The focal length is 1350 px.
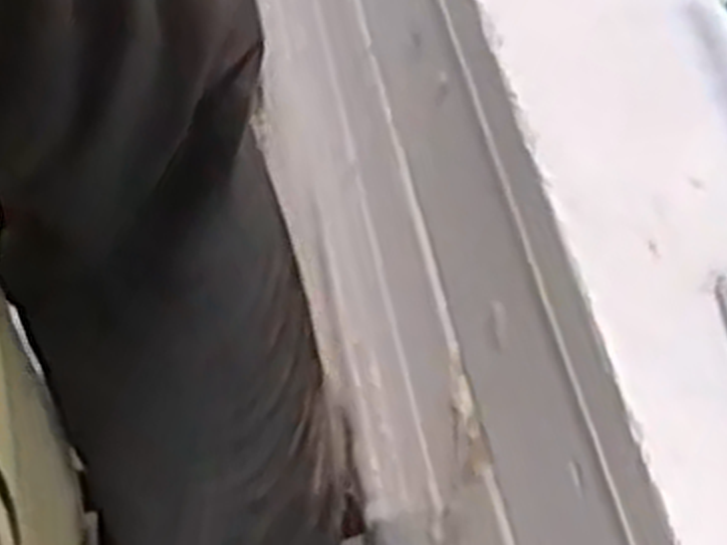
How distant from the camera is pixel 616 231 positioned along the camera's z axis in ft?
1.20

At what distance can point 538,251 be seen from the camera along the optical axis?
38.9cm

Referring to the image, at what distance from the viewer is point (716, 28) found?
41.9cm

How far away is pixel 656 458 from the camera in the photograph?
1.041ft

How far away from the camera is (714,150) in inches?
15.19

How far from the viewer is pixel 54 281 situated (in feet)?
1.34

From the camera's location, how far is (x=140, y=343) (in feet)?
1.30

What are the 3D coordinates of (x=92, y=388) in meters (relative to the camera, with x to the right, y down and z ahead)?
(-0.088, 0.038, 0.433)

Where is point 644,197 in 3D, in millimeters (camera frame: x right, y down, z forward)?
(76, -20, 373)

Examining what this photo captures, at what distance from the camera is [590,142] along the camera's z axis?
390mm

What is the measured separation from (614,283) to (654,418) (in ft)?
0.15

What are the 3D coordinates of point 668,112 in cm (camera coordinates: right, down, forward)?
(8.7, -4.6, 39.6)
